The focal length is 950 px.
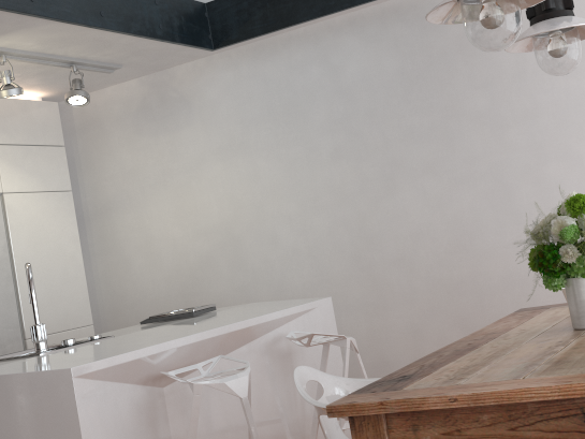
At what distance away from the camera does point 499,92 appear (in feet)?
17.3

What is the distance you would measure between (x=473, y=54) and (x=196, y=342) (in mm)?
2383

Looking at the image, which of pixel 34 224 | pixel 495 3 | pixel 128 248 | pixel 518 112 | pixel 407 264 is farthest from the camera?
pixel 128 248

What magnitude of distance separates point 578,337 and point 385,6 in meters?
3.10

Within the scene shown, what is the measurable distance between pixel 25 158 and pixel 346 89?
6.94 feet

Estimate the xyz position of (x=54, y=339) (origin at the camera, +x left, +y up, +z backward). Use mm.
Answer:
(1515, -763, -6060)

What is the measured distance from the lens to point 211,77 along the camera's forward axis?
20.2ft

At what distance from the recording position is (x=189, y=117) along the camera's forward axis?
6267mm

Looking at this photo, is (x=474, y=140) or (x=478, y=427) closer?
(x=478, y=427)

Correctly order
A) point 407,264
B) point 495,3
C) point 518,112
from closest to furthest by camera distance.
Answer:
1. point 495,3
2. point 518,112
3. point 407,264

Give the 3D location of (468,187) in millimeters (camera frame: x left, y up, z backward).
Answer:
(-995, 183, -5394)

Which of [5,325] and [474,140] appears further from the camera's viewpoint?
[5,325]

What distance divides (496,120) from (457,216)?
0.58m

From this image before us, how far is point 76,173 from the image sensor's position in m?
6.75

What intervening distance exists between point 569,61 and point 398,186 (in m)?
2.24

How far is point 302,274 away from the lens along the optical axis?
5.92 metres

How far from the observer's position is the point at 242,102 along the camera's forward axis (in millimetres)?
6070

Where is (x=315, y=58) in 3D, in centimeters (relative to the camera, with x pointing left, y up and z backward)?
(-14, 99, -581)

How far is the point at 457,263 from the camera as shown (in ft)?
17.9

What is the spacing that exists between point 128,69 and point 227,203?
3.55 feet

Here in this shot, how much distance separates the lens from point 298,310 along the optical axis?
4939mm

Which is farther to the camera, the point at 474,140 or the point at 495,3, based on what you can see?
the point at 474,140

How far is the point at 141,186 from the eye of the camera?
648 centimetres
